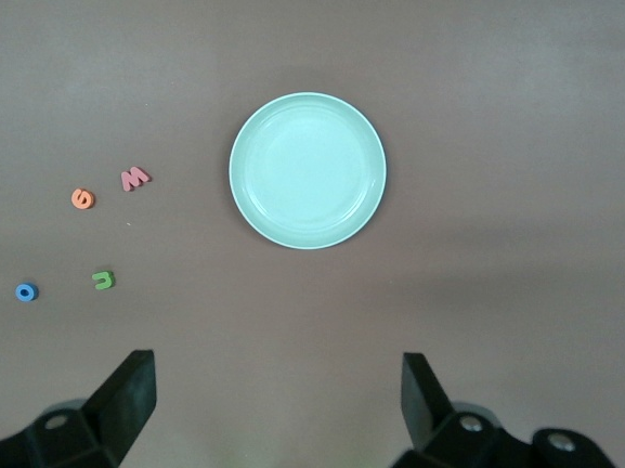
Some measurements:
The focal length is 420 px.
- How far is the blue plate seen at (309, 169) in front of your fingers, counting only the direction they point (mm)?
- 398 mm
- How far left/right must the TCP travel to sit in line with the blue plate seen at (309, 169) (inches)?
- right: 0.5 in
